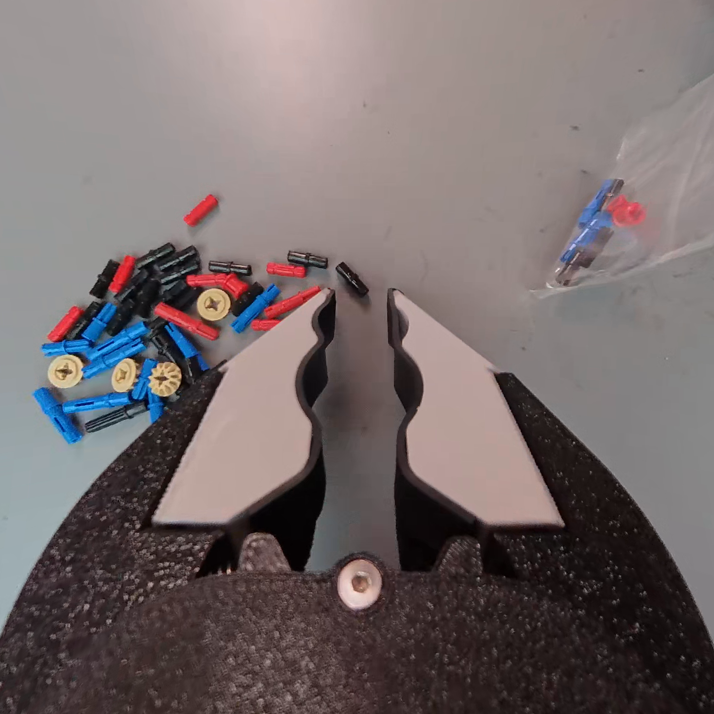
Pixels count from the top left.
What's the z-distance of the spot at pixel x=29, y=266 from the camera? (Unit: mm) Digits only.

157

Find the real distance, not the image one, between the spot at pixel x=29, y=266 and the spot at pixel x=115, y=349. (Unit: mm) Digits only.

51

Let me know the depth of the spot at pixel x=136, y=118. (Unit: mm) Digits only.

162

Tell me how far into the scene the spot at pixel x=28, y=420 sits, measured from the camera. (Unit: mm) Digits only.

153

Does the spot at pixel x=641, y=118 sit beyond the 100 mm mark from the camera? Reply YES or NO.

YES

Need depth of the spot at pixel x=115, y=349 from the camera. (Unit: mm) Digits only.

151

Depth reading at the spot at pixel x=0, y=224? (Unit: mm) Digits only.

157

